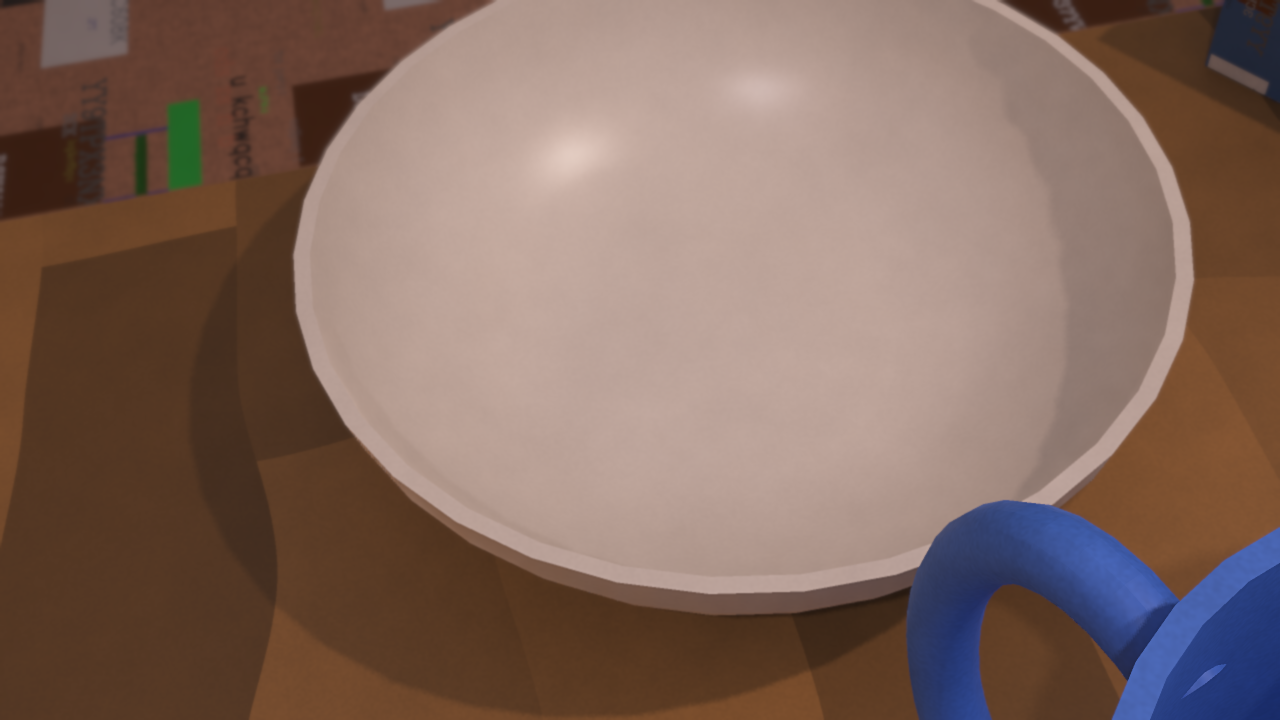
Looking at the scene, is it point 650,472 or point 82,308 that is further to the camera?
point 82,308

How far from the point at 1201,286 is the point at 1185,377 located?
26 mm

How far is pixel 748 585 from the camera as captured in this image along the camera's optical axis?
0.233 m

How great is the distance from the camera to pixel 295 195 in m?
0.354

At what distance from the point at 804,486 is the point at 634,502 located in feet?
0.105

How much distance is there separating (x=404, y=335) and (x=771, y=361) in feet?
0.240

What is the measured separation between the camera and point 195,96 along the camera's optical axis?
4.656 ft

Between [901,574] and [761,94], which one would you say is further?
[761,94]

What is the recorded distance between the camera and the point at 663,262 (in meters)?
0.329

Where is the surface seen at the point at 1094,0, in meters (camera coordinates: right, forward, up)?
(0.425, 1.441, 0.337)

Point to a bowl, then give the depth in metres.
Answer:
(740, 286), 0.323 metres

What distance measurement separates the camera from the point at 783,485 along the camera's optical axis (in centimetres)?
29.0

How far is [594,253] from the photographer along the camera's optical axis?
1.087 feet

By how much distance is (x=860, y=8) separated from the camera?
334mm

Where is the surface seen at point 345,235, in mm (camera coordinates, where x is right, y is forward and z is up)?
(-57, 299, 24)

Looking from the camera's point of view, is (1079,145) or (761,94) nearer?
(1079,145)

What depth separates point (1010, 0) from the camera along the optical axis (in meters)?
1.448

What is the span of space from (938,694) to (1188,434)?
0.368 feet
